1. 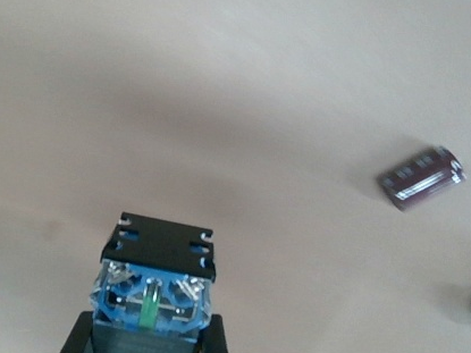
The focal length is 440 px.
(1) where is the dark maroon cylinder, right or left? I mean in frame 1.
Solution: right
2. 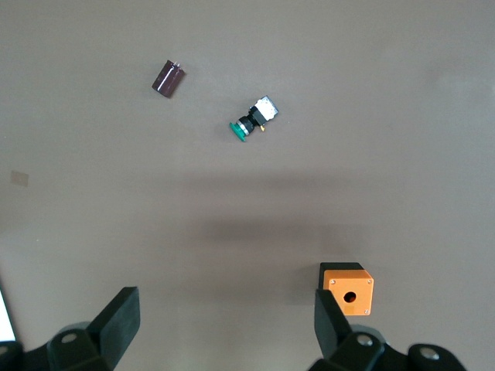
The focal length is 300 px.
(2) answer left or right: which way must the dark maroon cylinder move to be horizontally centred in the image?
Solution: right
